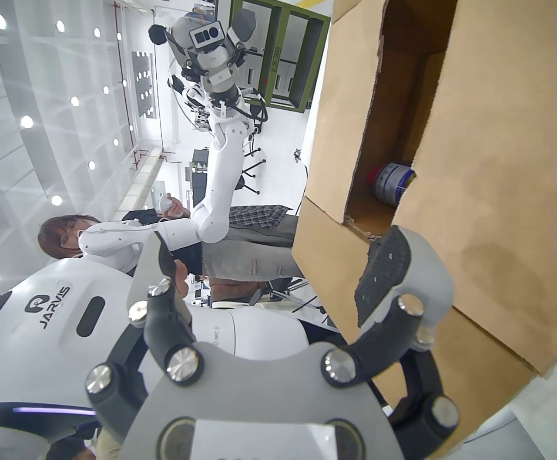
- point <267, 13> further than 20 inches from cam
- yes
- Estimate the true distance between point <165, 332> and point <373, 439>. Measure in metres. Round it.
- 0.07 metres
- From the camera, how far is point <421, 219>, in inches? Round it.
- 6 inches
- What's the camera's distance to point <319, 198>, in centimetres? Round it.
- 30 centimetres
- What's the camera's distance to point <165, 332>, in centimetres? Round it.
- 7 centimetres
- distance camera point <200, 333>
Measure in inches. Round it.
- 16 inches
